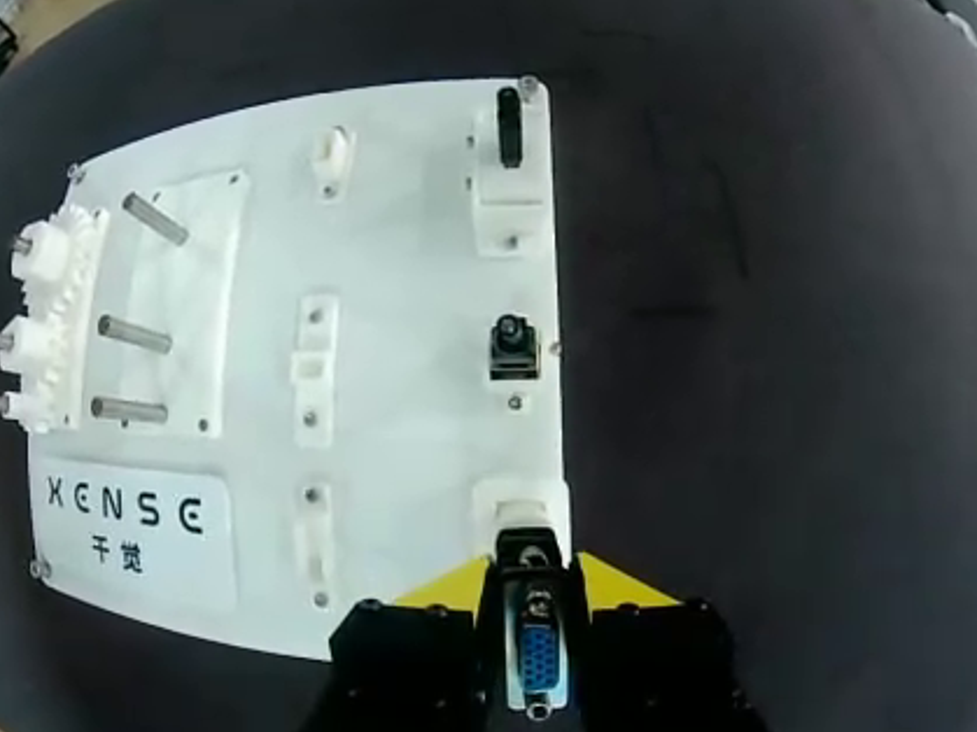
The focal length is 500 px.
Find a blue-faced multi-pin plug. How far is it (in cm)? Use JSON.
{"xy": [532, 663], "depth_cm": 9.3}
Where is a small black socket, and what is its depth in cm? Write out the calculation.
Location: (516, 341)
Endpoints: (515, 315), (515, 378)
Span in pixels = 378 - 315 = 63 px
Actual span: about 2.1 cm
Distance = focal length * actual span / span in pixels = 500 * 2.1 / 63 = 16.7 cm
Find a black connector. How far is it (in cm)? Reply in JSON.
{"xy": [509, 127], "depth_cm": 14.8}
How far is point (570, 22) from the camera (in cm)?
21.4
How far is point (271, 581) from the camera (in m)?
0.16
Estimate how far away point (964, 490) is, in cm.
20.4
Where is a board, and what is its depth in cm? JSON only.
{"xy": [399, 262], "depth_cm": 18.3}
